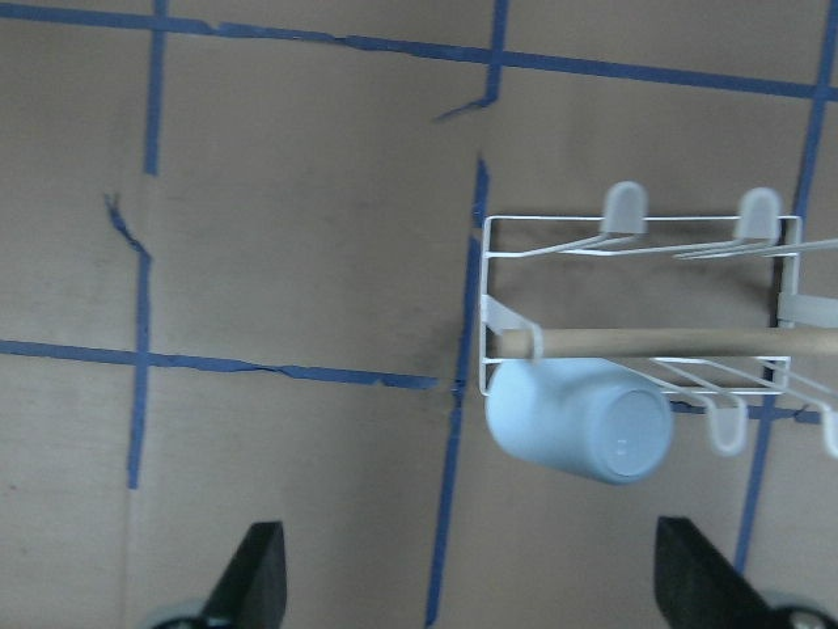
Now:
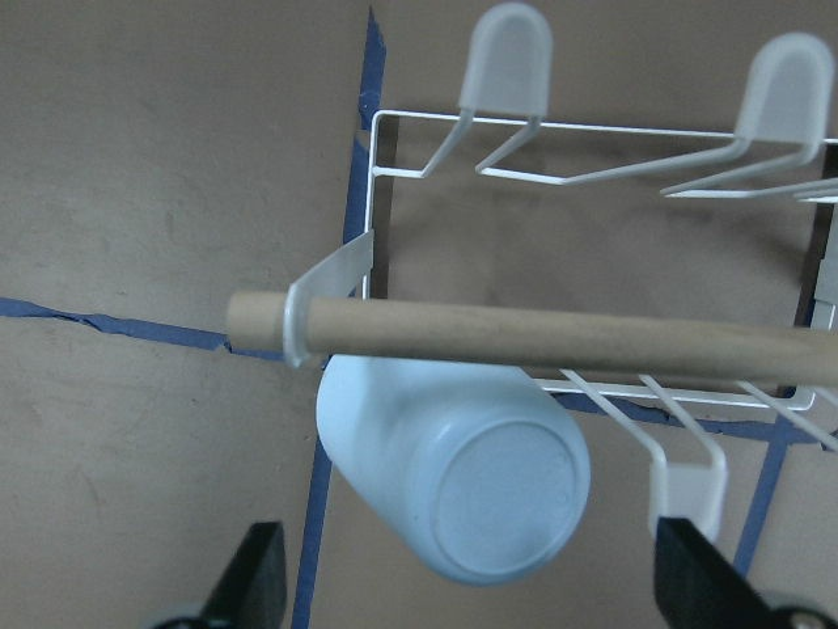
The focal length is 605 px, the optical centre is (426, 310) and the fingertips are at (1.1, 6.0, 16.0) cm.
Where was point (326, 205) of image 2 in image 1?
[452, 279]
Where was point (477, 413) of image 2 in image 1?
[614, 386]
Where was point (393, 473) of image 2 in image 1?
[569, 425]
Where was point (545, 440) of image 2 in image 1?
[649, 400]
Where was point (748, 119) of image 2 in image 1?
[741, 228]
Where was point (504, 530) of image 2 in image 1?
[632, 450]
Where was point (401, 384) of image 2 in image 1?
[561, 378]
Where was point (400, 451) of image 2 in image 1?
[573, 411]
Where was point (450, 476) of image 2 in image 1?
[605, 420]
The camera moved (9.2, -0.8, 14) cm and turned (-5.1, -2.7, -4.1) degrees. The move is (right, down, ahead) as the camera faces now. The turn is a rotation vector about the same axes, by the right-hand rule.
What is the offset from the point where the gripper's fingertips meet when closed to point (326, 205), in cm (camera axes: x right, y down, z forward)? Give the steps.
Match in image 1: (452, 279)
Lens distortion: small
With the camera's turn undone = (452, 279) rotated by (5.1, 2.7, 4.1) degrees = (485, 227)
Shift in x = 485 − 326 = 159 px
Pixels from centre = 485 − 426 = 59 px
Depth = (focal length × move right − pixels from centre × move ahead) ÷ shift = (605 × 9.2 − 59 × 14) ÷ 159 = (5566 − 826) ÷ 159 = 4740 ÷ 159 = 29.8 cm
Right of the camera = (x − centre x) × depth ÷ focal length = (326 − 426) × 29.8 ÷ 605 = -4.9 cm
Down from the camera = (y − centre y) × depth ÷ focal length = (205 − 310) × 29.8 ÷ 605 = -5.2 cm
Offset = (right, down, depth) − fingertips = (-4.9, -5.2, 29.8) − (1.1, 6.0, 16.0) = (-6.0, -11.2, 13.8) cm
Between the fingers? no
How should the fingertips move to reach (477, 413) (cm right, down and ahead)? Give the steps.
Match in image 1: (614, 386)
Lens distortion: small
With the camera's turn undone = (614, 386) rotated by (5.1, 2.7, 4.1) degrees = (640, 347)
Shift in x = 640 − 477 = 163 px
Pixels from centre = 640 − 426 = 214 px
Depth = (focal length × move right − pixels from centre × move ahead) ÷ shift = (605 × 9.2 − 214 × 14) ÷ 163 = (5566 − 2996) ÷ 163 = 2570 ÷ 163 = 15.8 cm
Right of the camera = (x − centre x) × depth ÷ focal length = (477 − 426) × 15.8 ÷ 605 = 1.3 cm
Down from the camera = (y − centre y) × depth ÷ focal length = (413 − 310) × 15.8 ÷ 605 = 2.7 cm
Offset = (right, down, depth) − fingertips = (1.3, 2.7, 15.8) − (1.1, 6.0, 16.0) = (0.2, -3.3, -0.2) cm
Between the fingers? no
